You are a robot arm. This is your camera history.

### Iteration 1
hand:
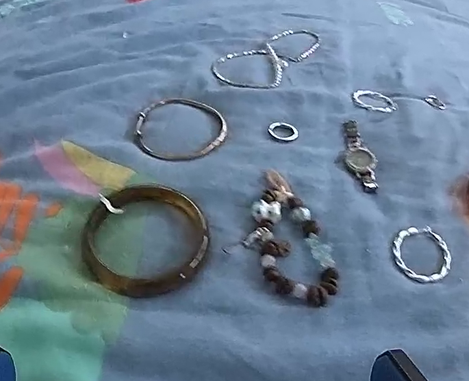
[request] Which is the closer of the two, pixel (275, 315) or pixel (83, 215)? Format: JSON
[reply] {"result": "pixel (275, 315)"}
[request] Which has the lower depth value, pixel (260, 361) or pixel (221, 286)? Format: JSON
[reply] {"result": "pixel (260, 361)"}
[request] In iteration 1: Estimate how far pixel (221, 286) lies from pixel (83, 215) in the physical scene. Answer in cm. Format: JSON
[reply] {"result_cm": 9.8}

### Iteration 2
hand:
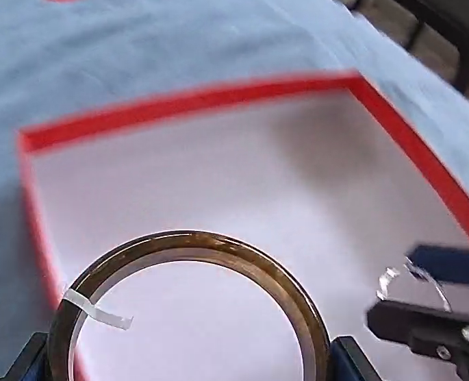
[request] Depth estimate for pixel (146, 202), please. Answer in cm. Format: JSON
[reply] {"result_cm": 20.9}
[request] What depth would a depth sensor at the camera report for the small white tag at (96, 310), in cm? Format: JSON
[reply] {"result_cm": 10.1}
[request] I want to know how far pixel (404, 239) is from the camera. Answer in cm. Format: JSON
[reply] {"result_cm": 23.1}

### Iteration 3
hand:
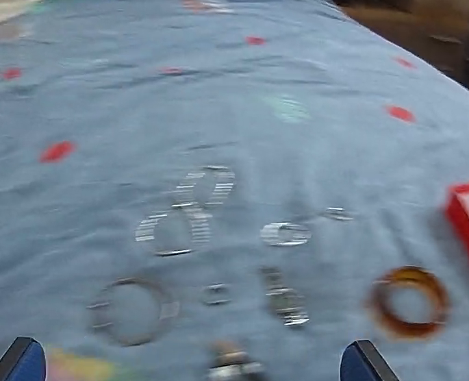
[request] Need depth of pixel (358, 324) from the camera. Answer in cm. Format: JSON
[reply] {"result_cm": 35.3}
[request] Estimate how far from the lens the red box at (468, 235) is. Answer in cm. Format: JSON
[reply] {"result_cm": 42.8}

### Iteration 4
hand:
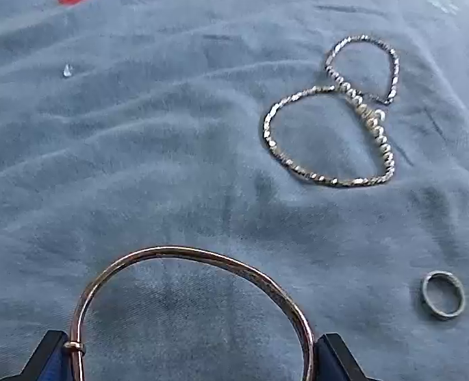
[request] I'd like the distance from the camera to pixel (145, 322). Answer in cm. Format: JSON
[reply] {"result_cm": 13.2}
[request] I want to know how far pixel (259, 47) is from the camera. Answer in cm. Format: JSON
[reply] {"result_cm": 24.5}
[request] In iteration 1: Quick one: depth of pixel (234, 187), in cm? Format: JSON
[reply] {"result_cm": 27.7}
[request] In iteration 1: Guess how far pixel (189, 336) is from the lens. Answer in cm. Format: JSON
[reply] {"result_cm": 20.3}

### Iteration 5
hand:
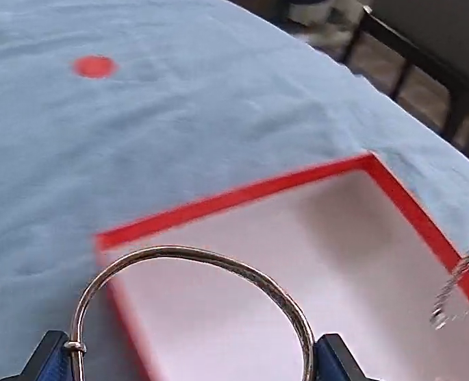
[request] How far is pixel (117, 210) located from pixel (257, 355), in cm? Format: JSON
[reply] {"result_cm": 13.0}
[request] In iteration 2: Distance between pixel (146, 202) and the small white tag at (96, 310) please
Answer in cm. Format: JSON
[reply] {"result_cm": 11.1}
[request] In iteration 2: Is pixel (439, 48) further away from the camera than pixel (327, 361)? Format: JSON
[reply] {"result": true}

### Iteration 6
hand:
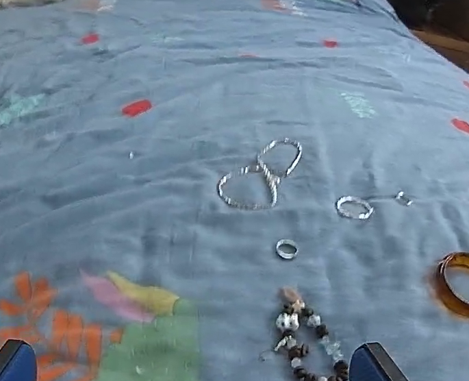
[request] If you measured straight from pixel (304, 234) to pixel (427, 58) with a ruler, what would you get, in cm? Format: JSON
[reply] {"result_cm": 84.3}
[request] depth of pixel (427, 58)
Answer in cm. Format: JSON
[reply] {"result_cm": 100.1}
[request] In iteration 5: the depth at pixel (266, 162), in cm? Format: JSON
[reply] {"result_cm": 33.6}
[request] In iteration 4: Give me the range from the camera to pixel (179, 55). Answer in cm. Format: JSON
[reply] {"result_cm": 23.1}
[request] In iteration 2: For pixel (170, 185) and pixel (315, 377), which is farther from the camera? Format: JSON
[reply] {"result": "pixel (170, 185)"}
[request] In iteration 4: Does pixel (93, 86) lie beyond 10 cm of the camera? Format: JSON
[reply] {"result": true}
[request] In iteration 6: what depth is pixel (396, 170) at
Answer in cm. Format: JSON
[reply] {"result_cm": 51.4}
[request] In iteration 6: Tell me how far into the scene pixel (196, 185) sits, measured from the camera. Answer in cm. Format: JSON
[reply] {"result_cm": 44.8}
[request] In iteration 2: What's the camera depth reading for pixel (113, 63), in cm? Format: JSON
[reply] {"result_cm": 27.9}
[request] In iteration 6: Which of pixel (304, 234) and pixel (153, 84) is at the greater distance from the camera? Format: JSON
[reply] {"result": "pixel (153, 84)"}
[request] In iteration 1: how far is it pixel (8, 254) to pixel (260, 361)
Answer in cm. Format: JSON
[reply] {"result_cm": 16.1}
